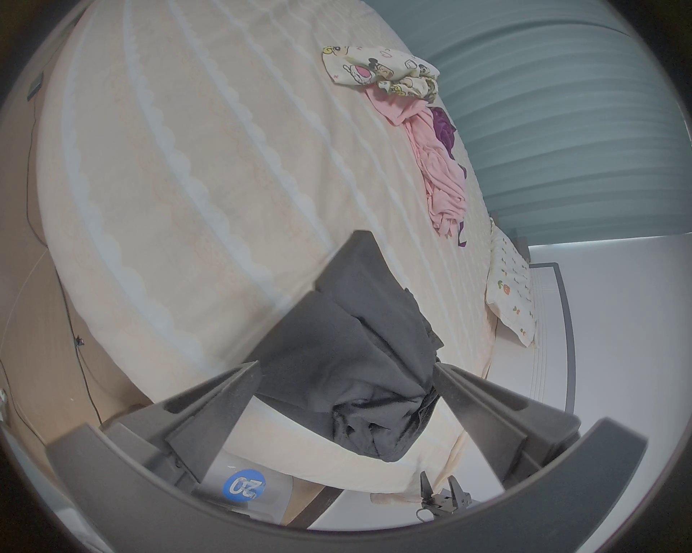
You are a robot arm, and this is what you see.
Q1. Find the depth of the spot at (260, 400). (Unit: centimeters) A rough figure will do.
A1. About 13 centimeters

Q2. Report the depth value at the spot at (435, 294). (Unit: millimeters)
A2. About 352 millimeters

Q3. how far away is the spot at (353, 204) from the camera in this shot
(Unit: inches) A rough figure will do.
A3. About 9 inches

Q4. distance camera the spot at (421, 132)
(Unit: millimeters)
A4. About 330 millimeters

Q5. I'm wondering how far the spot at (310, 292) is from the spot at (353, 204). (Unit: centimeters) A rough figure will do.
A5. About 12 centimeters

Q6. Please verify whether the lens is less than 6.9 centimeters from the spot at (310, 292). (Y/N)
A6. N

